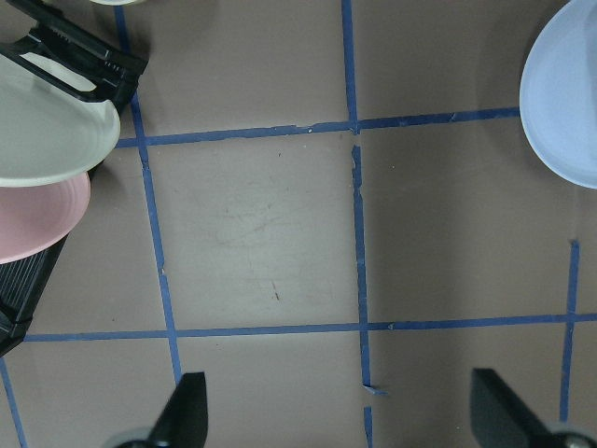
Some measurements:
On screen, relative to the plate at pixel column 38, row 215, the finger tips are lower.
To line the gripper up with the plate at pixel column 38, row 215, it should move 0.277 metres to the left and 0.037 metres up.
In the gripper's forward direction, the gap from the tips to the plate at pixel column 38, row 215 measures 0.275 metres.
